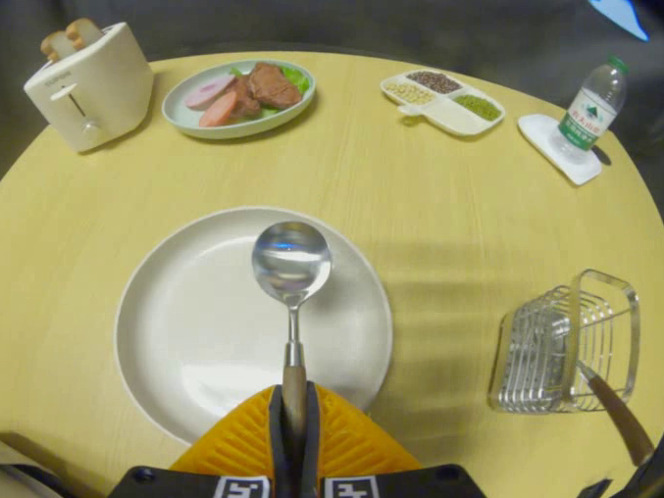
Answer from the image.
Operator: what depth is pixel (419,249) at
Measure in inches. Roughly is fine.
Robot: 12 in
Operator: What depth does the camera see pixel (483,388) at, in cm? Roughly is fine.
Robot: 23 cm
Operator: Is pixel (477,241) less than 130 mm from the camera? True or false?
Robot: false
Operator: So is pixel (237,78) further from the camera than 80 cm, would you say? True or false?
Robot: false
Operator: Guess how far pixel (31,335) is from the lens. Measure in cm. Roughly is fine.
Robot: 22 cm
